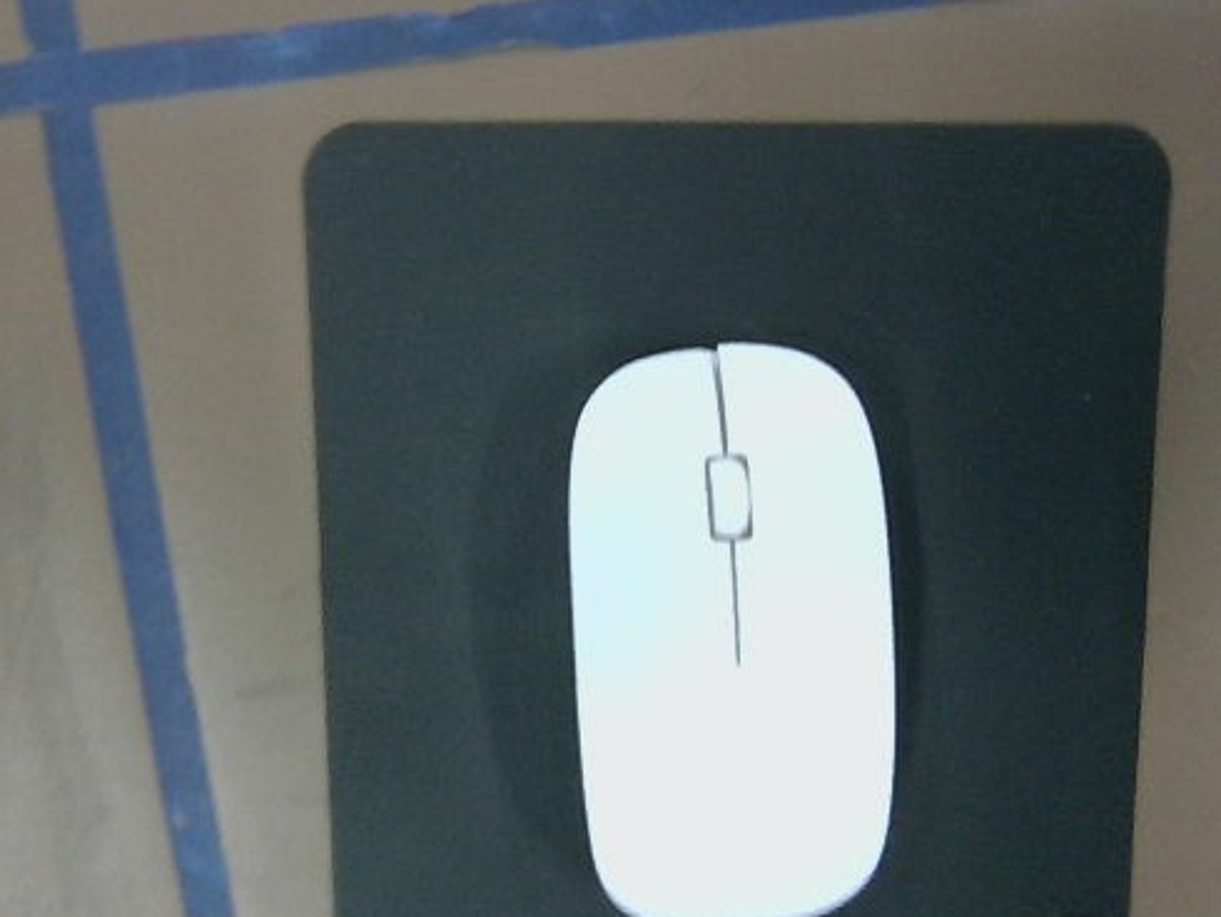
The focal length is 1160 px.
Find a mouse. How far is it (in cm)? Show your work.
Position in the image: (731, 604)
Endpoints: (574, 645), (893, 628)
Size in pixels = √((893 - 574)² + (645 - 628)²) = 319 px
True size ≈ 6.1 cm
Distance = focal length · true size / size in pixels = 1160 · 6.1 / 319 = 22.2 cm
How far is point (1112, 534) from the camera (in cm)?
23.5
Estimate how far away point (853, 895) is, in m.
0.227
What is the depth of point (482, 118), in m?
0.220
